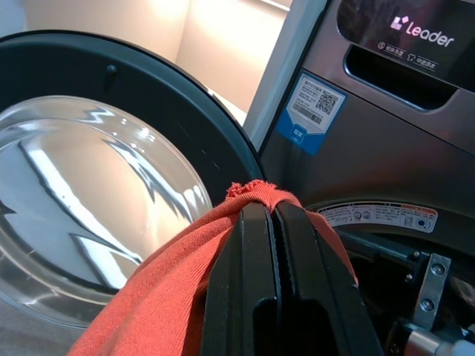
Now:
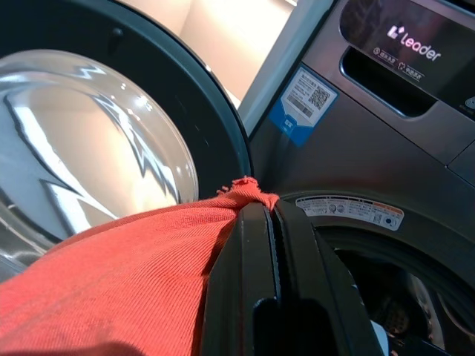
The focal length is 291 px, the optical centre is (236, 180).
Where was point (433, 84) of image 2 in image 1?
[450, 72]
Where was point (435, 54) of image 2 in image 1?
[447, 39]
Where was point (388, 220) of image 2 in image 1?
[421, 222]
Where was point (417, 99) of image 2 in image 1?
[435, 89]
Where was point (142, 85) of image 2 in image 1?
[142, 117]
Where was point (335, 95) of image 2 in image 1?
[343, 97]
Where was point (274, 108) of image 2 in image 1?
[281, 119]
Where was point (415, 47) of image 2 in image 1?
[424, 35]
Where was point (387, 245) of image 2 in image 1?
[424, 248]
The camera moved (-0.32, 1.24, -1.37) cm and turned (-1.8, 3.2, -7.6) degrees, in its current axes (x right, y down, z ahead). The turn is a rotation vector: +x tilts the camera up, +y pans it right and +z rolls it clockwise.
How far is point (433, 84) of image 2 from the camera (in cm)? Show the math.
Same point in image 1: (450, 72)
Lens distortion: small
With the camera's turn undone = (450, 72) rotated by (1.8, -3.2, 7.6) degrees = (440, 94)
Shift in y = 94 − 84 = 10 px
Pixels from centre = 94 − 180 = -86 px
Depth = (focal length × move down − pixels from centre × move ahead) / shift = (291 × 1.24 − (-86) × (-1.37)) / 10 = (360.84 − 117.82) / 10 = 243.02 / 10 = 24.3 cm
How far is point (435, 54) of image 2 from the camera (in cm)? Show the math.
Same point in image 1: (447, 39)
Lens distortion: small
With the camera's turn undone = (447, 39) rotated by (1.8, -3.2, 7.6) degrees = (443, 61)
Shift in x = 443 − 435 = 8 px, too small to triangulate
Depth by eye ≈ 24.8 cm
